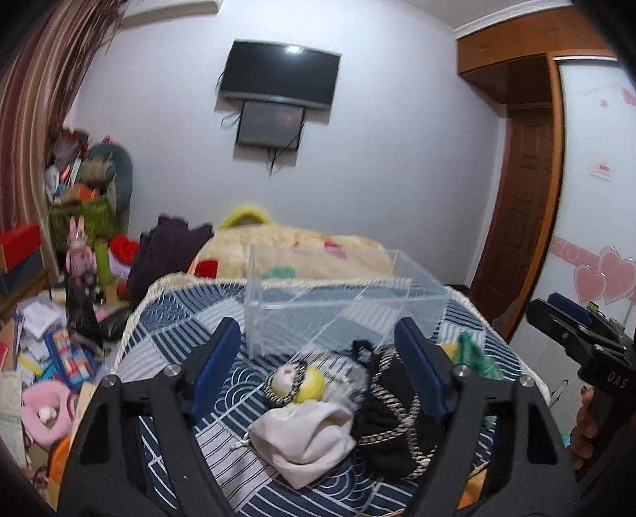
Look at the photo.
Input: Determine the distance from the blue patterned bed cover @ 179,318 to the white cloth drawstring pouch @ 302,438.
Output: 0.8 feet
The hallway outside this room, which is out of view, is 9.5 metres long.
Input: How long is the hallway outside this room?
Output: The hallway is 9.5 metres long.
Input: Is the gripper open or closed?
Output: It's open.
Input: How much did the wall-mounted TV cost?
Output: Can't tell from the photo.
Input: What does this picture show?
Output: A cluttered bedroom seen past an open gripper, with a clear plastic box, pouches and other small items on a blue and white patterned cover, and a TV on the wall behind.
